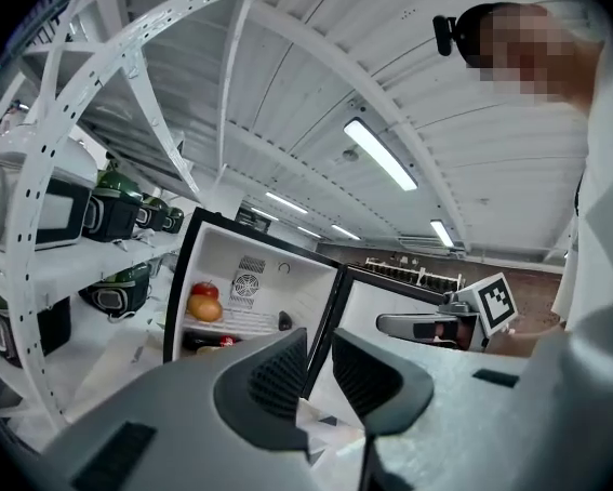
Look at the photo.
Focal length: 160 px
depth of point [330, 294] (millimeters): 464
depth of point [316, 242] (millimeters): 4920
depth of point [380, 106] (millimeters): 1109
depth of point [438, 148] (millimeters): 1385
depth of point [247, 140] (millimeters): 2442
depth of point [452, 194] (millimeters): 1898
